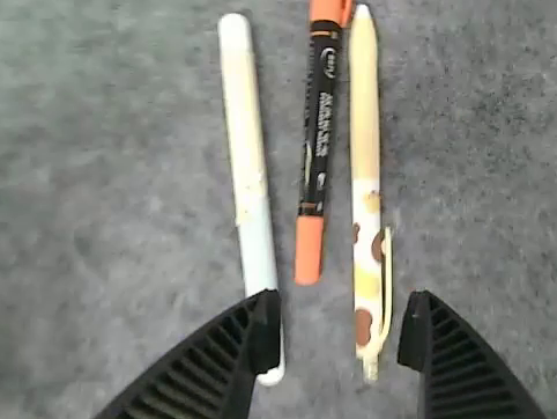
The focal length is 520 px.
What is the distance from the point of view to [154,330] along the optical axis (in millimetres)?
221

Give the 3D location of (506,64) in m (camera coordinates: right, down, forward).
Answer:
(0.097, -0.062, 0.216)

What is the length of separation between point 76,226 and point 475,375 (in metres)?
0.180

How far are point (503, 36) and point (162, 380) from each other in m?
0.198

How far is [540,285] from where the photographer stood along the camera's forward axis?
0.206 metres

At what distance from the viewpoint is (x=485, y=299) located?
0.208 metres

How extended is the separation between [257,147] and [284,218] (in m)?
0.031

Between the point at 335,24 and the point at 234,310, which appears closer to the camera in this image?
the point at 234,310

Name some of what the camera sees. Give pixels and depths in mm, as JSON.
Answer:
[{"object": "marker", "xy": [320, 118], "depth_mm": 215}, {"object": "white pen", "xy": [247, 176], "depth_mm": 214}]

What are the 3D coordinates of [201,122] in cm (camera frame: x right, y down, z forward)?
(-3.2, -3.7, 22.6)

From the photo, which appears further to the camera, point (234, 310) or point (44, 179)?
point (44, 179)

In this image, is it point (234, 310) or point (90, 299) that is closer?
point (234, 310)

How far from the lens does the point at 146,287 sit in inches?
8.76

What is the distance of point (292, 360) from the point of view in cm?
21.4

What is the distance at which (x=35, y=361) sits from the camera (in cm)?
22.4

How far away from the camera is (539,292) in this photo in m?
0.206

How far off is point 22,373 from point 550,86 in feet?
0.822

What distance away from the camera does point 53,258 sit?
0.227 m
